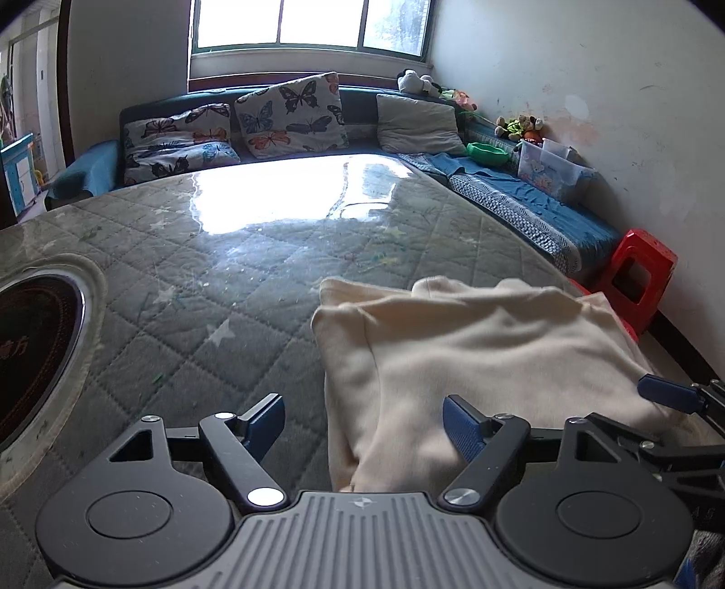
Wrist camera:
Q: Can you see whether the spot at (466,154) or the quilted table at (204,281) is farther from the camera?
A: spot at (466,154)
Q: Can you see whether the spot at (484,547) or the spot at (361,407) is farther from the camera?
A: spot at (361,407)
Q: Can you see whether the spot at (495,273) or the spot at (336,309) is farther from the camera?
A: spot at (495,273)
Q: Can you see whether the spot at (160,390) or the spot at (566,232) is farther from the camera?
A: spot at (566,232)
